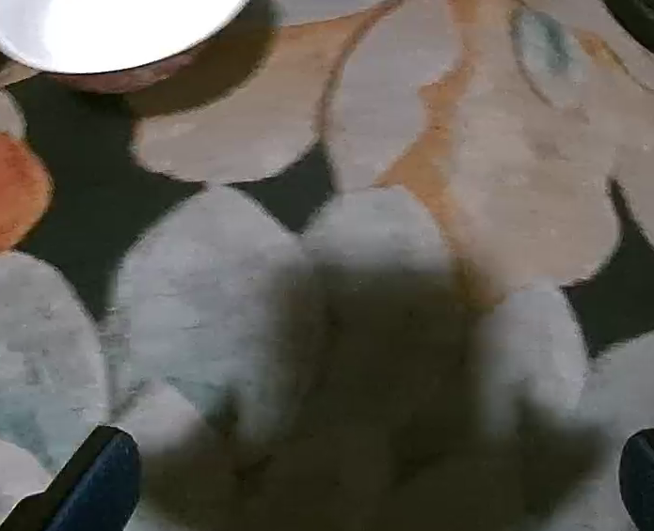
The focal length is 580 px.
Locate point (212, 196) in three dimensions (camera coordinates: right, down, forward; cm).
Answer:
(-4.6, -2.7, 22.6)

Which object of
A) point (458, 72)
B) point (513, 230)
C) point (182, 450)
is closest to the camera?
point (182, 450)

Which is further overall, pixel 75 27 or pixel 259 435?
pixel 75 27

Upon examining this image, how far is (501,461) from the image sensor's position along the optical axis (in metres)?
0.208

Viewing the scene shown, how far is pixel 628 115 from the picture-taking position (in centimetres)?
28.2

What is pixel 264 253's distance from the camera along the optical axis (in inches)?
8.73

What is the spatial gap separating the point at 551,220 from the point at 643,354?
0.248 ft

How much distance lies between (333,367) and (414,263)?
0.054m

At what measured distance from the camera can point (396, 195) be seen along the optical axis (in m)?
0.239

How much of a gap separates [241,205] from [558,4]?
23.0 cm

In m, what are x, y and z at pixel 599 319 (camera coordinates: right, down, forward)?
(0.120, 0.024, 0.235)

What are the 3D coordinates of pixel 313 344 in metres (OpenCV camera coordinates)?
(-0.005, 0.029, 0.213)

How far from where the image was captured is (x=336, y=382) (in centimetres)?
21.0

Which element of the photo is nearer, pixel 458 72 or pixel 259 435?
pixel 259 435

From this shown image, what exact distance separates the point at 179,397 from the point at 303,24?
17.9 cm

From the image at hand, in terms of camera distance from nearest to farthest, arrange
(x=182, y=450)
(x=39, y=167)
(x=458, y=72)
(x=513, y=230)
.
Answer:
1. (x=182, y=450)
2. (x=39, y=167)
3. (x=513, y=230)
4. (x=458, y=72)

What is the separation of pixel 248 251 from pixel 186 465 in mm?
83

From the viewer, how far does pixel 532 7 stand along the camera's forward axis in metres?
0.297

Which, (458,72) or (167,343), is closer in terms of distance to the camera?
(167,343)

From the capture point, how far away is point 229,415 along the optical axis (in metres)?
0.199

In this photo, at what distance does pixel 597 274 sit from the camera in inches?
9.56

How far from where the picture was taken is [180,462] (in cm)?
19.1

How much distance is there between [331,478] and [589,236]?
0.522 ft
